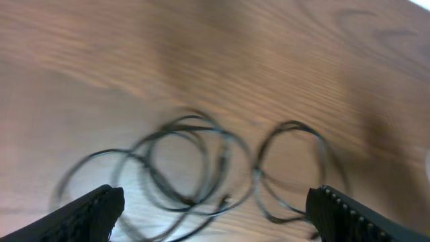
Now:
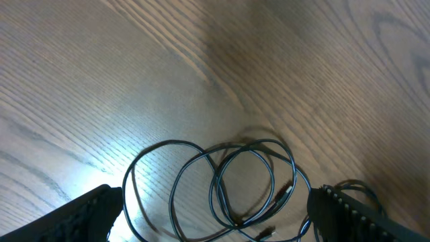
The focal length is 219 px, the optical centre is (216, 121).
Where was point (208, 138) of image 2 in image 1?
[129, 138]
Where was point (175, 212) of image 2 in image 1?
[125, 219]
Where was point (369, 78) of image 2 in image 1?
[258, 27]
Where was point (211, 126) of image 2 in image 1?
[125, 125]
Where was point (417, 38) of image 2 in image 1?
out of view
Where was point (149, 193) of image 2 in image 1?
hidden
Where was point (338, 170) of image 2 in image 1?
[265, 119]
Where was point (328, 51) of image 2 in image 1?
[209, 17]
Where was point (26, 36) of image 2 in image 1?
out of view
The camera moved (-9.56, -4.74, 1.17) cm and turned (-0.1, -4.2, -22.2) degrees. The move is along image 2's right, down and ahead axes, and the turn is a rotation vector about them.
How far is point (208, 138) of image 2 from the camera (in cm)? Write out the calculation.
Same point in image 1: (129, 138)
Lens distortion: small
Corrected for the turn = (129, 138) rotated by (0.1, 4.2, 22.2) degrees = (147, 107)
Shift in x = 147 - 208 = -61 px
Pixels from centre = 147 - 216 = -69 px
Depth = (focal length * move right - pixels from centre * move ahead) / shift = (219 * (-9.56) - (-69) * 1.17) / (-61) = (-2093.64 - (-80.73)) / (-61) = -2012.91 / (-61) = 33.0 cm
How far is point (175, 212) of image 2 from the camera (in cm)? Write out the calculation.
Same point in image 1: (125, 219)
Lens distortion: small
Corrected for the turn = (125, 219) rotated by (0.1, 4.2, 22.2) degrees = (114, 178)
Shift in x = 114 - 175 = -61 px
Pixels from centre = 114 - 216 = -102 px
Depth = (focal length * move right - pixels from centre * move ahead) / shift = (219 * (-9.56) - (-102) * 1.17) / (-61) = (-2093.64 - (-119.34)) / (-61) = -1974.3 / (-61) = 32.4 cm
